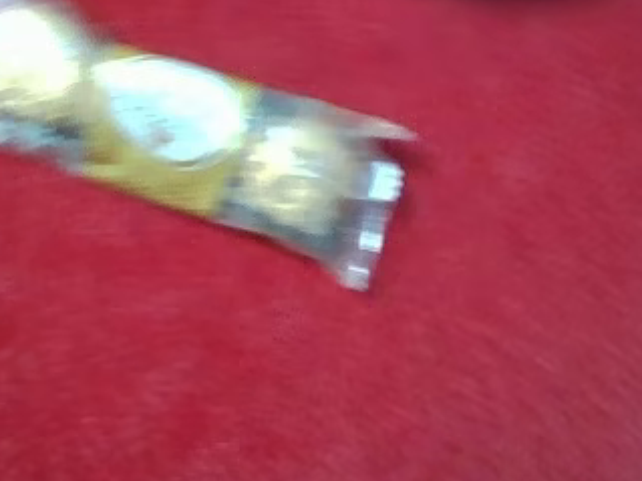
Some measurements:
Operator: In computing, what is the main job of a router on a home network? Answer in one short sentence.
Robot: It forwards data between the home network and the internet.
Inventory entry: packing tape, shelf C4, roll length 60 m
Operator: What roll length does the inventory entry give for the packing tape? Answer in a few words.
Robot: 60 m
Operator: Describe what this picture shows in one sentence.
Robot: A blurry, clear-ended package with a yellow band and a pale oval label lies on a plain surface, running off the left edge of the view.
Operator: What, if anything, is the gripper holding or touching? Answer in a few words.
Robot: Nothing that can be seen
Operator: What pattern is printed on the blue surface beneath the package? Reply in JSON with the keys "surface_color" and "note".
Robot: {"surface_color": "red", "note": "The surface is red, not blue, and no printed pattern is visible on it."}
Operator: Could you estimate how far the wrapped snack at (168,119) is from the camera, in centimeters? Format: JSON
Robot: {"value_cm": 33.4}
